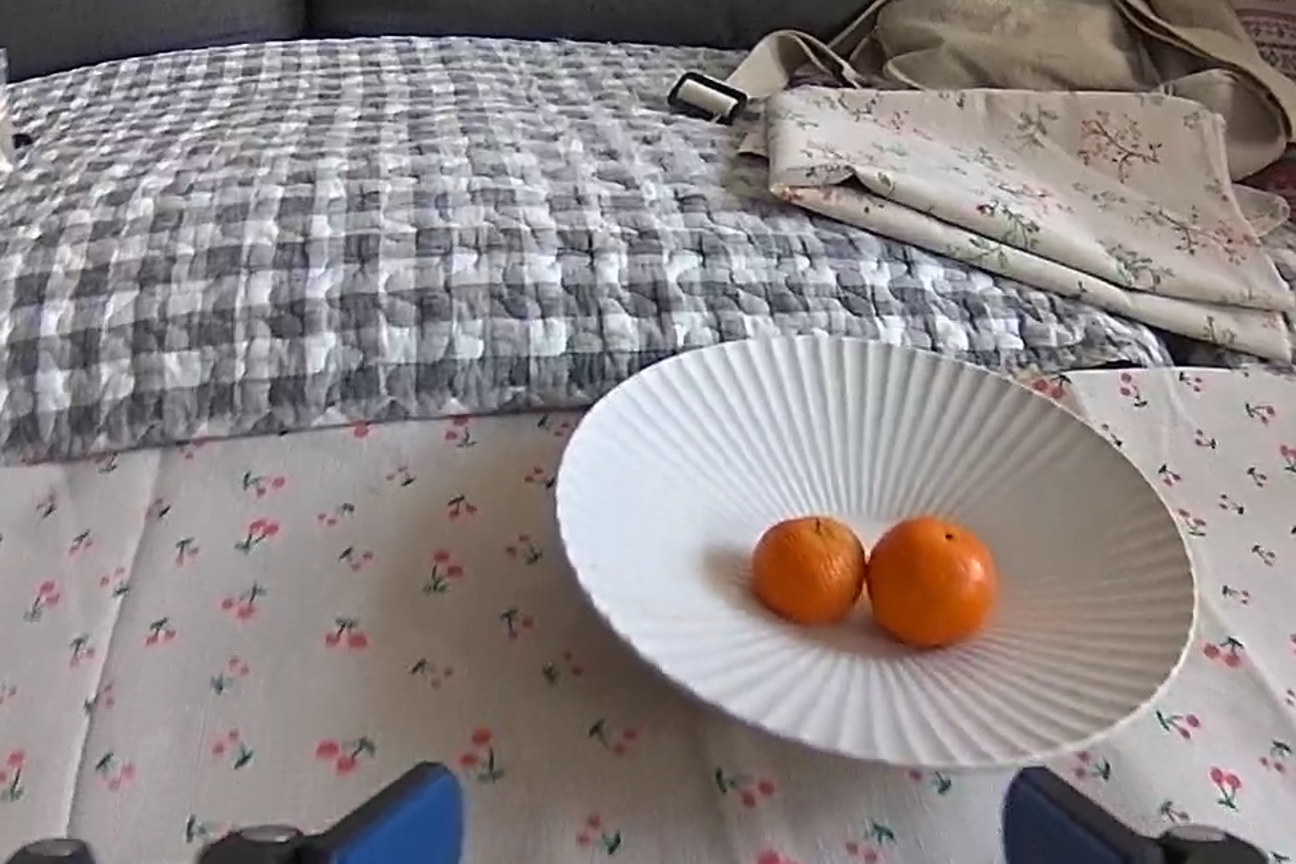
Prompt: How wide must the gripper open to fit around the orange tomato at 934,579? (Unit: metres) Tell me briefly.
Response: The orange tomato at 934,579 is roughly 0.041 meters across.

Prompt: Which is the more distant of the cherry-print cloth at 149,651 and the white ribbed plate at 727,441? Use a full sentence.
Response: Between the cherry-print cloth at 149,651 and the white ribbed plate at 727,441, the more distant from the lens is the white ribbed plate.

